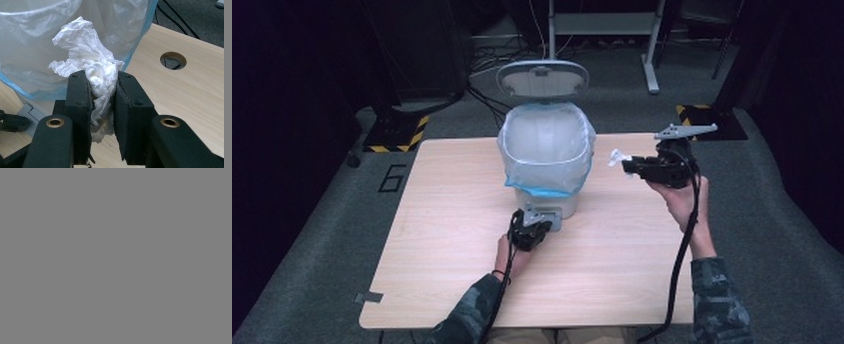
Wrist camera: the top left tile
> What's the camera's distance to the crumpled white tissue seen at [86, 60]?
1) 8 cm
2) 6 cm
3) 12 cm
4) 4 cm
3
> Along the viewing direction, how far away is the spot at [188, 20]?
1) 246 cm
2) 150 cm
2
> depth from camera for the spot at [200, 21]
1) 149 cm
2) 213 cm
1
> Which has more distance from the camera: the spot at [139, 11] or the spot at [66, 43]?
1) the spot at [66, 43]
2) the spot at [139, 11]
2
> Say the depth of the spot at [99, 10].
1) 19 cm
2) 9 cm
1
